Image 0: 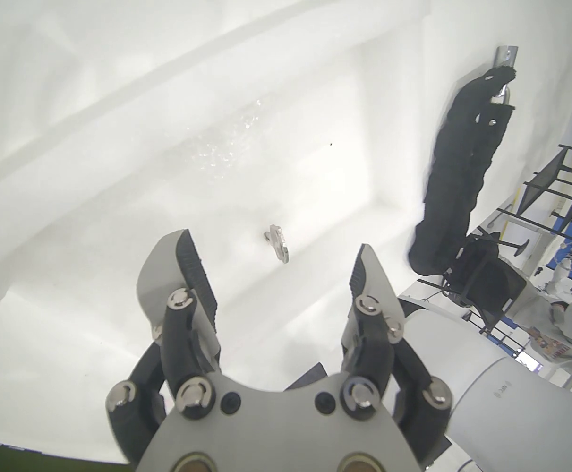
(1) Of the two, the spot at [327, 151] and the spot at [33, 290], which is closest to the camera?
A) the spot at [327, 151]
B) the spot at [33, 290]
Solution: B
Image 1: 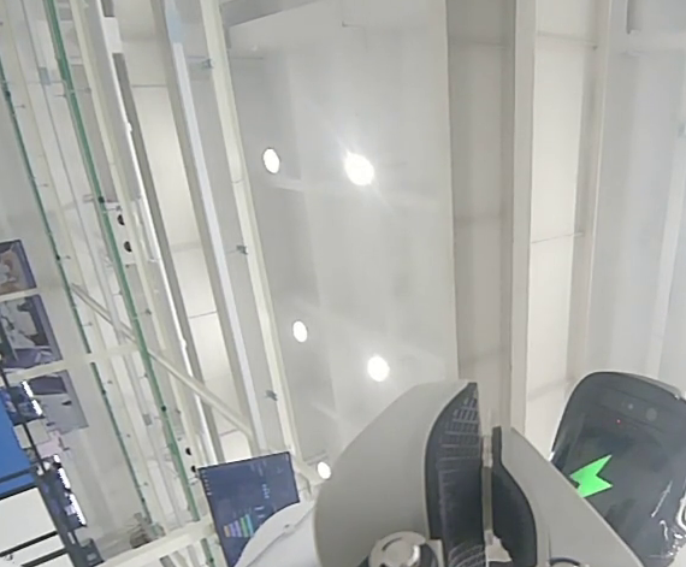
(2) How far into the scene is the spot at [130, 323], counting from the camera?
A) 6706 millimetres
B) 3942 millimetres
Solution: A
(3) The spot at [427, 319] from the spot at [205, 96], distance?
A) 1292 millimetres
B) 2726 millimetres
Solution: B
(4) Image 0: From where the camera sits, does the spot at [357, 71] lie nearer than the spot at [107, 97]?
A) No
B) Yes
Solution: A
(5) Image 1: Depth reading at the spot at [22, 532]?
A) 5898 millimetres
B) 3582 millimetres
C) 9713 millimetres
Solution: B
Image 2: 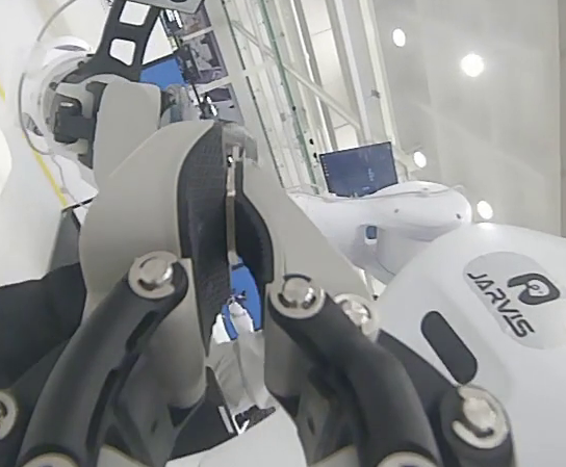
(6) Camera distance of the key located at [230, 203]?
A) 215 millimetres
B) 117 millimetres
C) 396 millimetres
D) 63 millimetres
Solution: B
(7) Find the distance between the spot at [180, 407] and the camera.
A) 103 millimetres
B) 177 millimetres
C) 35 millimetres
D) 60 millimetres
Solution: A
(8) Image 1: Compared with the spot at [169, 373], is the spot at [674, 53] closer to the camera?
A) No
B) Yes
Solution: B
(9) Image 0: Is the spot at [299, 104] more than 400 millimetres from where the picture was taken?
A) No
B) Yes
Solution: A
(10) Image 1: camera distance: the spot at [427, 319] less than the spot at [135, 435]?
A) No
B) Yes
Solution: B
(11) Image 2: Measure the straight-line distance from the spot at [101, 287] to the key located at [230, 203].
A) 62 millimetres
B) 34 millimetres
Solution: B
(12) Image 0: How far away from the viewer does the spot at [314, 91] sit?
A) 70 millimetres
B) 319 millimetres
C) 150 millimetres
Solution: C
